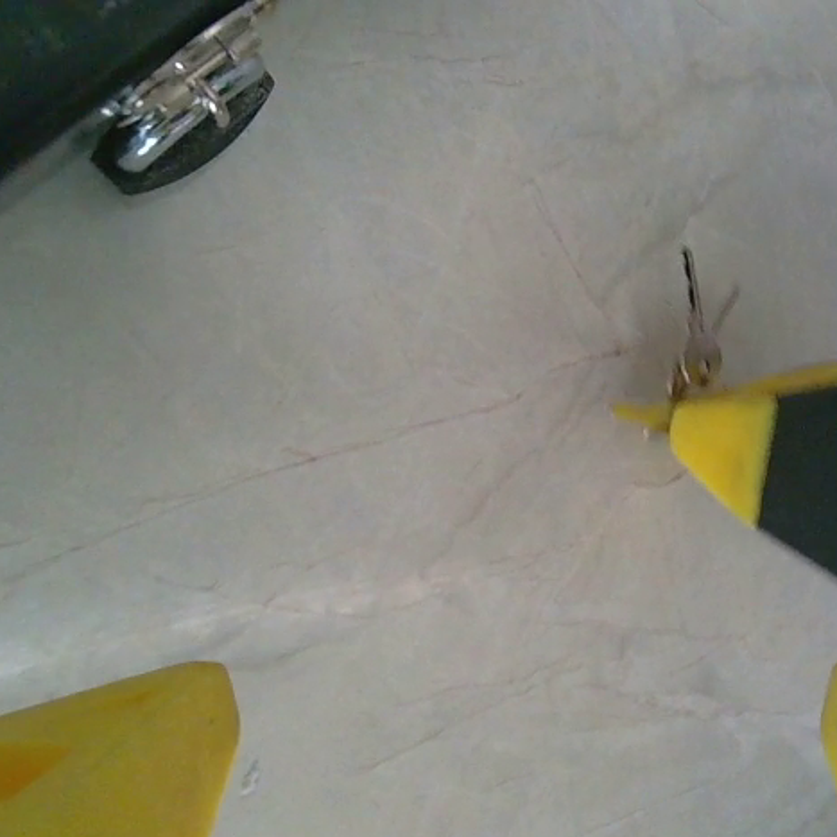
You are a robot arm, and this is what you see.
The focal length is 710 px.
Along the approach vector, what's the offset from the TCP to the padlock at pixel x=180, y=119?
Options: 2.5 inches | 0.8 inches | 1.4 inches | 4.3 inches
1.4 inches
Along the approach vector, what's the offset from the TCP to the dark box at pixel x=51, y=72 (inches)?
0.2 inches
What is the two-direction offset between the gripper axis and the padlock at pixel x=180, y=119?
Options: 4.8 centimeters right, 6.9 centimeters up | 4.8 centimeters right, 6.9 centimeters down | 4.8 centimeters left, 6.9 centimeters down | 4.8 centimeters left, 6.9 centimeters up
4.8 centimeters left, 6.9 centimeters up
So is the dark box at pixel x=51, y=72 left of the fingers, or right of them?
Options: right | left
left
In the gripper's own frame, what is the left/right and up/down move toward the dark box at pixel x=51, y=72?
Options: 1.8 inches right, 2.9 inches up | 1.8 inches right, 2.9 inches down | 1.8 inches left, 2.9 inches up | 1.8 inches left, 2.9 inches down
1.8 inches left, 2.9 inches up
